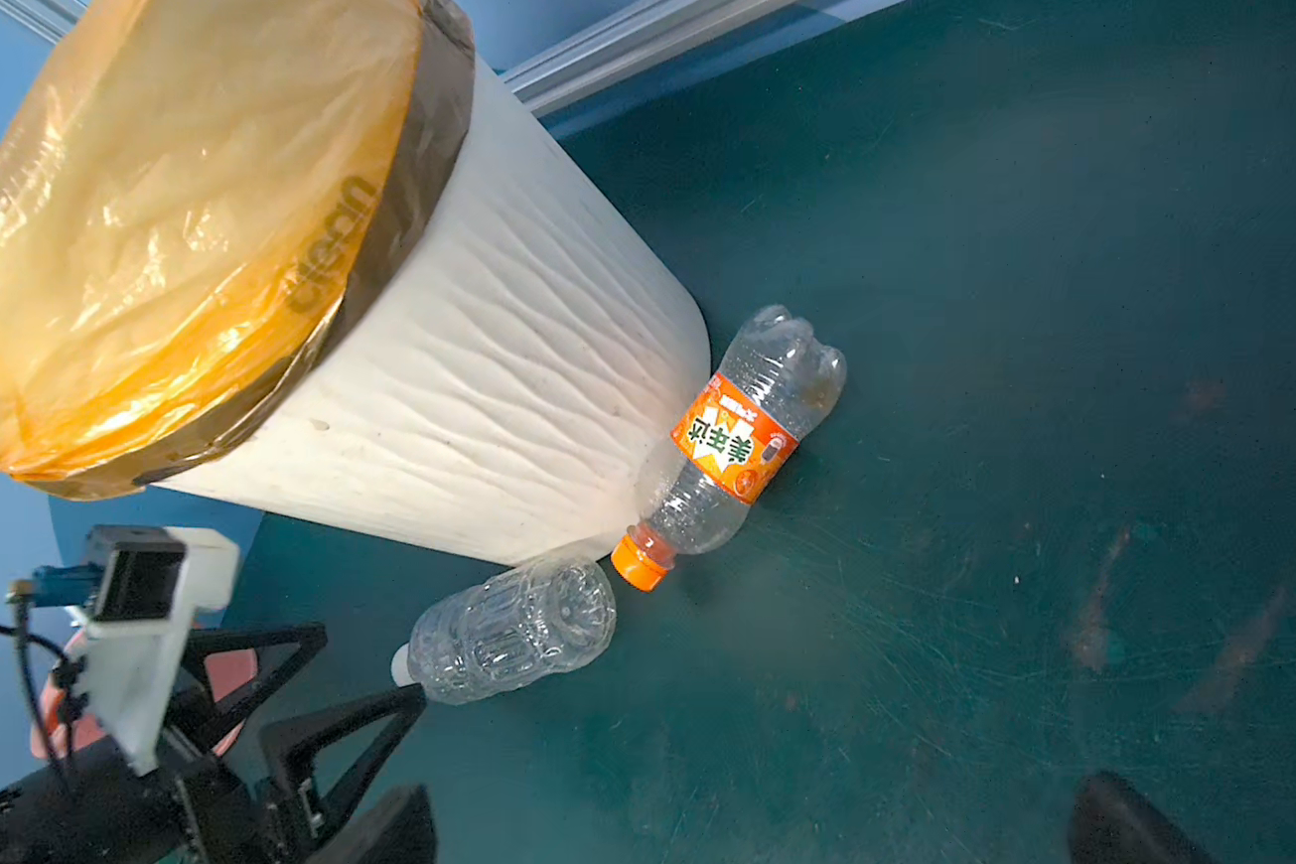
> what is distance of the bottle at 772,393 to the camera
[centimetres] Round it. Write numbers in words.
Thirty-four centimetres
> need width of the bottle at 772,393
[centimetres] Round it. Write numbers in words.
Five centimetres
> The bottle at 772,393 — real length? [centimetres] Round it. Write numbers in words.
Fifteen centimetres
